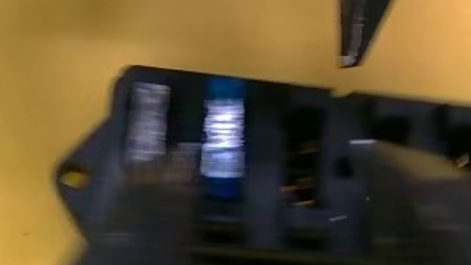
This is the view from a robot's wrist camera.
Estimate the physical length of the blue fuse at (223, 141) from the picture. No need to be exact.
1 in.

